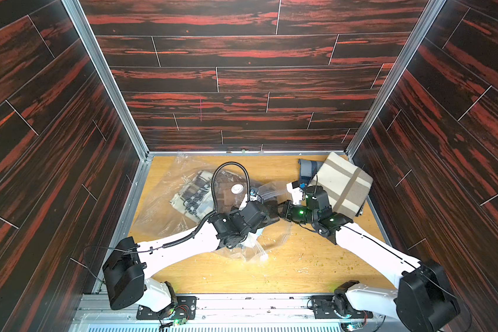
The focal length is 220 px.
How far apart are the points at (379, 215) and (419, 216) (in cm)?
24.0
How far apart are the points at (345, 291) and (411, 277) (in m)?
0.279
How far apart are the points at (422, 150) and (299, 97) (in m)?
0.507
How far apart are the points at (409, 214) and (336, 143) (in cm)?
51.6
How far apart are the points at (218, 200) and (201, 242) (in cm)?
42.7
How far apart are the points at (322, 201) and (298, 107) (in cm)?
55.2
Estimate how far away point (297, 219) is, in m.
0.722
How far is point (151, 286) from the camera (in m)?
0.536
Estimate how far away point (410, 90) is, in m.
0.827
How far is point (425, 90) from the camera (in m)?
0.758
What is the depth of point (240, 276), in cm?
82.2
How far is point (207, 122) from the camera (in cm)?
107.9
